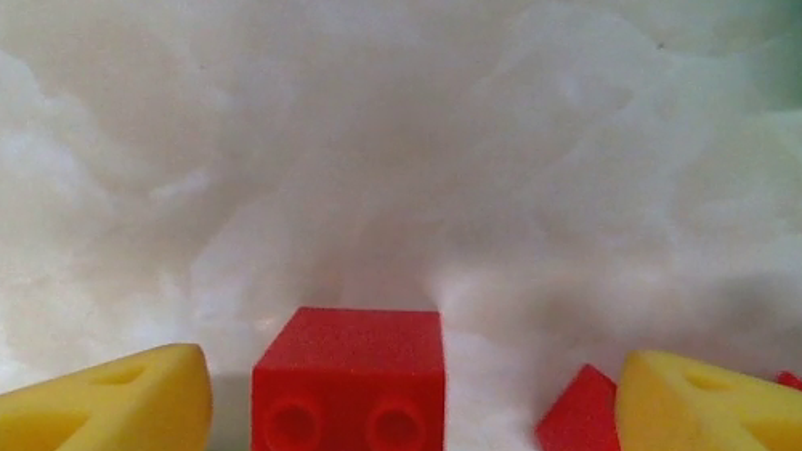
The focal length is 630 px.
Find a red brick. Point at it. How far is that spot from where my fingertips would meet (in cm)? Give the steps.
Where the fingertips would meet: pixel (413, 380), depth ~ 9.4 cm
Red brick: pixel (350, 410), depth ~ 9.9 cm
Forward = object depth - fingertip depth = 9.9 - 9.4 = 0.5 cm
Right of the fingertips ~ -1.0 cm
Down from the fingertips ~ 0.7 cm
Distance = sqrt(forward**2 + right**2 + down**2) = sqrt(0.5**2 + (-1.0)**2 + 0.7**2) = 1.3 cm
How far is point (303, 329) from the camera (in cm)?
12.3
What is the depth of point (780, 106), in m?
0.136
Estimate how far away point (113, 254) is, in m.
0.141
